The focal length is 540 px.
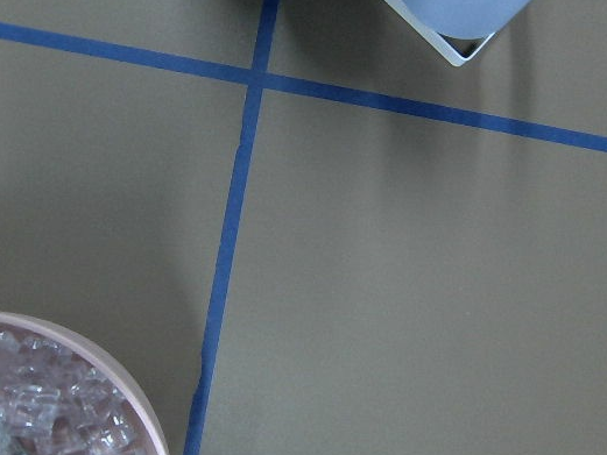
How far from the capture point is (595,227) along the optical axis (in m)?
0.372

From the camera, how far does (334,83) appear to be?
35.1cm

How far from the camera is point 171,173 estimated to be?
1.115ft

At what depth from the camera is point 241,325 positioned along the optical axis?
0.347 metres

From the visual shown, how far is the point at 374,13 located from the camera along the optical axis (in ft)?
1.157

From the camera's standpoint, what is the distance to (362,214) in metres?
0.354

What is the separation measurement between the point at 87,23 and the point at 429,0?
208mm

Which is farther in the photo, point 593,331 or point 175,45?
point 593,331

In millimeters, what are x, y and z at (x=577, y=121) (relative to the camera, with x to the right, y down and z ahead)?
(184, -71, 370)

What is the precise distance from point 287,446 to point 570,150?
0.271 m

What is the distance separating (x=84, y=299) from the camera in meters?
0.335

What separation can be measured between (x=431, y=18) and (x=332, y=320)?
191 millimetres

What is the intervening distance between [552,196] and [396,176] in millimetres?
107

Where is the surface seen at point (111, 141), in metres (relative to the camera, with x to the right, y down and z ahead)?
(-0.122, -0.055, 0.335)

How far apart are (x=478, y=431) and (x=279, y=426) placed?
0.435 feet

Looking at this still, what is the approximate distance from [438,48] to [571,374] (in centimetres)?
23.5

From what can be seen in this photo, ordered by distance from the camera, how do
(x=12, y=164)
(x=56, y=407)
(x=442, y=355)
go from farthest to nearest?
(x=442, y=355) → (x=12, y=164) → (x=56, y=407)

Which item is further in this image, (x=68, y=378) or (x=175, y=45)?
(x=175, y=45)

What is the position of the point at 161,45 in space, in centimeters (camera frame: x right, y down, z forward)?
(-9.1, -11.6, 33.8)

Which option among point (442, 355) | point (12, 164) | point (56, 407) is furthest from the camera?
point (442, 355)

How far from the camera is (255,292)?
0.348 metres

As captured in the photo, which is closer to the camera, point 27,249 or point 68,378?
point 68,378

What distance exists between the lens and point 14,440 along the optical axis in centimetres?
29.4
